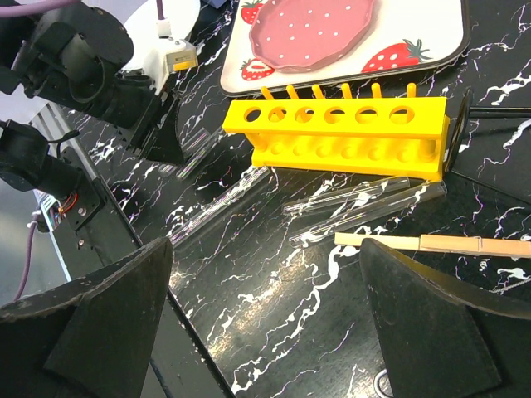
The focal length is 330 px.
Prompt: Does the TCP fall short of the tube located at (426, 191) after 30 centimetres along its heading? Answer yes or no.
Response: No

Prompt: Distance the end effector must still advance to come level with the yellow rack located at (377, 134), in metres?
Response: Close to 0.159 metres.

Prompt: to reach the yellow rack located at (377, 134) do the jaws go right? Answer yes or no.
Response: Yes

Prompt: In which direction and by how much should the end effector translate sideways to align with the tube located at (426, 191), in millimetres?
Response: Roughly 172 millimetres to the right for the tube located at (426, 191).

